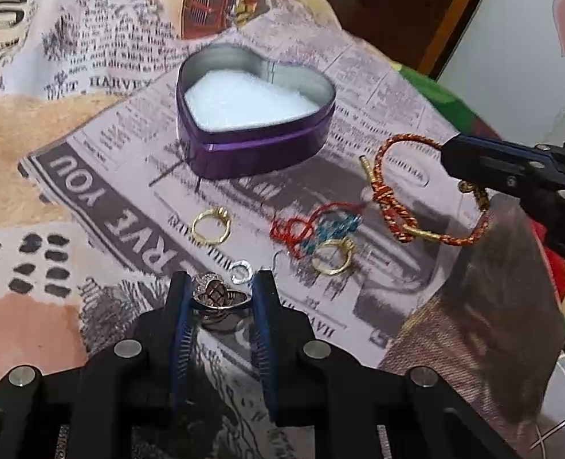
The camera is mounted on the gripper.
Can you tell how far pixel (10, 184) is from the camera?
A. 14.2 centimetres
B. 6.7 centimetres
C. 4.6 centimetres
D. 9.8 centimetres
A
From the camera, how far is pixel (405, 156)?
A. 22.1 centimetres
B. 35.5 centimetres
A
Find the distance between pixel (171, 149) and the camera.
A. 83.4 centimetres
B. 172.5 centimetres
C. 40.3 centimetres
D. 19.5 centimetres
D
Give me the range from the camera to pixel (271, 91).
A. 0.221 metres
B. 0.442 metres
A
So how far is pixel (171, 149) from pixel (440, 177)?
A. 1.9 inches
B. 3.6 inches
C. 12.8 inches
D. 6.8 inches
D
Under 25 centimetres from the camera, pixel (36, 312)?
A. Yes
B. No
A
